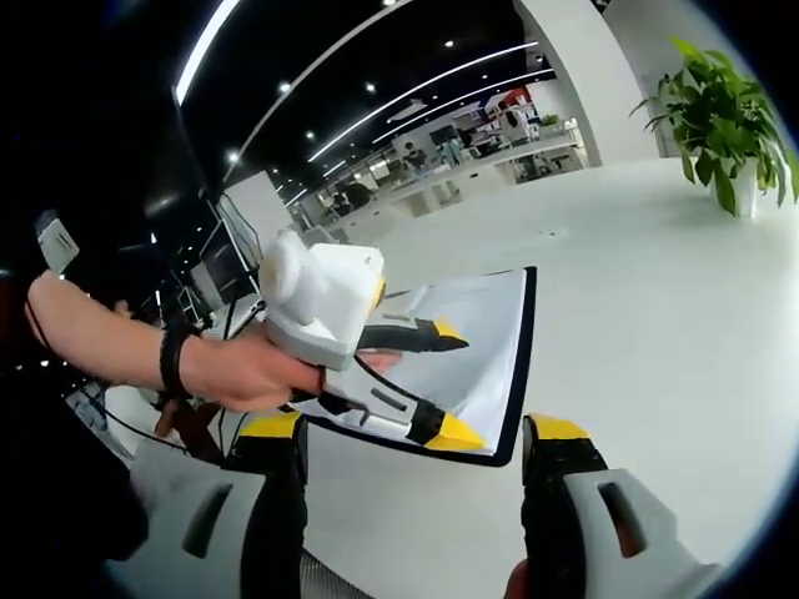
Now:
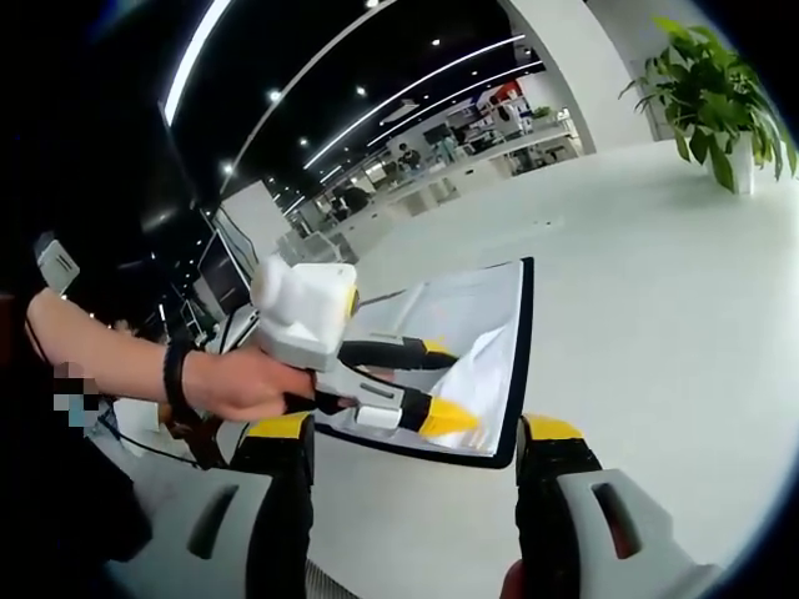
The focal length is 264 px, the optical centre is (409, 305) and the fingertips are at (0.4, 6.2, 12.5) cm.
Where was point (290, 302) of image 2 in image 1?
[309, 293]
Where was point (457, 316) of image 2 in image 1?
[460, 320]
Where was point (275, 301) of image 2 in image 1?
[292, 291]
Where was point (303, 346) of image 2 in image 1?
[319, 343]
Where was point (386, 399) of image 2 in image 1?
[397, 412]
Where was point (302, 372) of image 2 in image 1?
[313, 368]
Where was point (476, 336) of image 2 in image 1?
[479, 340]
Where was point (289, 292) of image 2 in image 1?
[307, 281]
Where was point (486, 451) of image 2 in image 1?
[486, 449]
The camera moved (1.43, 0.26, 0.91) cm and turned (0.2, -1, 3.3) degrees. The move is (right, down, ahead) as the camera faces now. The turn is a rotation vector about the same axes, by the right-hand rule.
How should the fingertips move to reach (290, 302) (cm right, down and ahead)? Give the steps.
Same point in image 1: (309, 293)
Lens distortion: too large to triangulate
Depth ~ 15.9 cm
Right of the camera ~ -7.7 cm
Down from the camera ~ -0.2 cm
Offset = (right, down, depth) - fingertips = (-7.7, -0.2, 15.9) - (0.4, 6.2, 12.5) = (-8.1, -6.4, 3.4) cm
Would the fingertips close on that exact spot? no
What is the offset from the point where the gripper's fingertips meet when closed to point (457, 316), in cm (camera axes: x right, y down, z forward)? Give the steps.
Same point in image 1: (460, 320)
Lens distortion: small
Without the rotation = (460, 320) rotated by (-0.2, 1, -3.3) degrees = (466, 318)
Parallax in x = 466 - 457 = 9 px, too small to triangulate
Depth ~ 35.3 cm
Right of the camera = (x - centre x) * depth / focal length = (457 - 409) * 35.3 / 264 = 6.4 cm
Down from the camera = (y - centre y) * depth / focal length = (316 - 305) * 35.3 / 264 = 1.5 cm
Offset = (right, down, depth) - fingertips = (6.4, 1.5, 35.3) - (0.4, 6.2, 12.5) = (6.0, -4.7, 22.8) cm
Would the fingertips close on that exact spot? no
